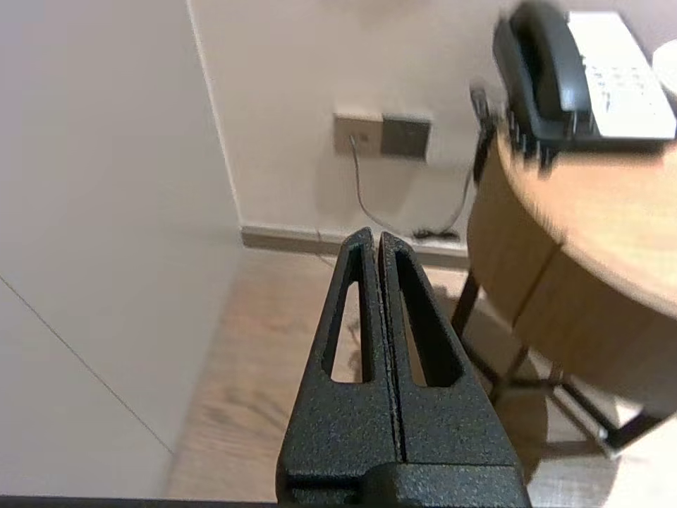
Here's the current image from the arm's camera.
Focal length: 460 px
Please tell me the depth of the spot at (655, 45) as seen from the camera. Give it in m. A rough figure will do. 0.65 metres or so.
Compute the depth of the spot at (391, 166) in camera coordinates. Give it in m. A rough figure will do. Depth: 0.95 metres.
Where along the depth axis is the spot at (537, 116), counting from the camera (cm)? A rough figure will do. Maybe 48 centimetres.
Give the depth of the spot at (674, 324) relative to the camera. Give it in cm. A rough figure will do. Approximately 37 centimetres.
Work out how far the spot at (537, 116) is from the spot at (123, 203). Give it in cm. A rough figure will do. It comes to 53 centimetres.
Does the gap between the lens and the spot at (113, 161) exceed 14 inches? yes
